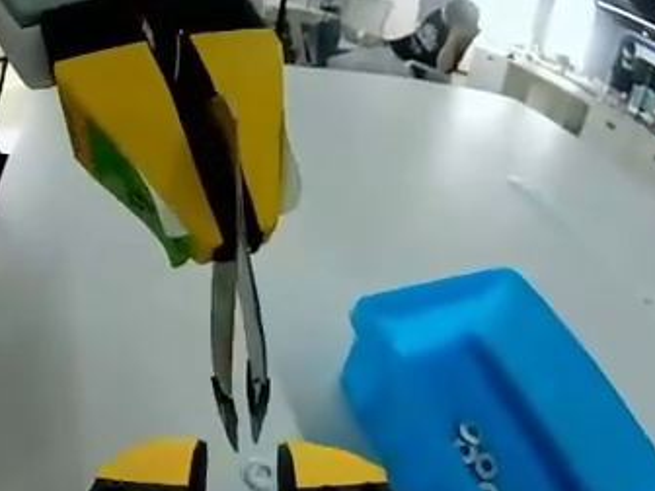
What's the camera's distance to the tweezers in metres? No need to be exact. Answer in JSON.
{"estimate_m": 0.08}

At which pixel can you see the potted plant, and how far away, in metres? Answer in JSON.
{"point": null, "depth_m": null}

